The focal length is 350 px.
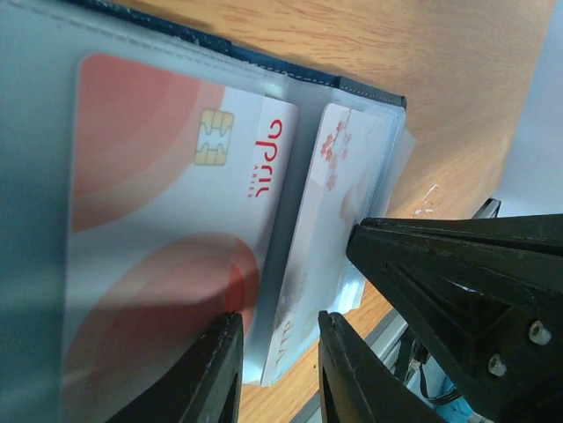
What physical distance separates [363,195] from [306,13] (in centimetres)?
6.4

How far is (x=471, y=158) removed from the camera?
0.32 m

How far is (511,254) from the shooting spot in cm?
10.6

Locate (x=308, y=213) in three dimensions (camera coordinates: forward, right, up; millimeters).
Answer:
(97, 8, -1)

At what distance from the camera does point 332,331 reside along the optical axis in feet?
0.27

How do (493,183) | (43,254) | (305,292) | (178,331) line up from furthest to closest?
(493,183) > (305,292) > (178,331) > (43,254)

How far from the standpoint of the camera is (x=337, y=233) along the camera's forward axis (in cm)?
11.9

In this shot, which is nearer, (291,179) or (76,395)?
(76,395)

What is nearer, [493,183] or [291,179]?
[291,179]

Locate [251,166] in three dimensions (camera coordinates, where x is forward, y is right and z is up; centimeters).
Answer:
(8.2, -0.7, 1.0)

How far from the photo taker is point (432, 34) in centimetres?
16.6

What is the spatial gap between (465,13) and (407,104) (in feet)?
0.26

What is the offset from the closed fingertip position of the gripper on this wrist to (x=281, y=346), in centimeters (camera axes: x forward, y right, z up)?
(1.7, 0.0, -1.1)

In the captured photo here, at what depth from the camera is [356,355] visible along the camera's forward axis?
6.8 cm

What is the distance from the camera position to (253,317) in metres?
0.11

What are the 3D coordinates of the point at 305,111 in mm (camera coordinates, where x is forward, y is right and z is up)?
(90, 7, 26)

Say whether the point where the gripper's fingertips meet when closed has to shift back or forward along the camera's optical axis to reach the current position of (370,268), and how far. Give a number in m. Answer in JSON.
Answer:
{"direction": "forward", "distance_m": 0.035}

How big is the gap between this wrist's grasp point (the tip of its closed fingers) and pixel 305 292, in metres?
0.02

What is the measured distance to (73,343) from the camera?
6.3 centimetres

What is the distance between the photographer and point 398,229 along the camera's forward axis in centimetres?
12.9

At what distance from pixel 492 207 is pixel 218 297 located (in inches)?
23.62

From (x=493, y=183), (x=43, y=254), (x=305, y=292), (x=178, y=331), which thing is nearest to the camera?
(x=43, y=254)

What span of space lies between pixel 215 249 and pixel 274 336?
0.04m

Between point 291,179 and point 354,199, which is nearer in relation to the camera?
point 291,179

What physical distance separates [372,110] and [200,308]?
81 mm

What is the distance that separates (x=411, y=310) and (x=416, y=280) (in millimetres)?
13

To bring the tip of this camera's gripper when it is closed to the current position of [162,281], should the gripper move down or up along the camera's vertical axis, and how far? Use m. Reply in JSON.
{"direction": "up", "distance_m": 0.018}
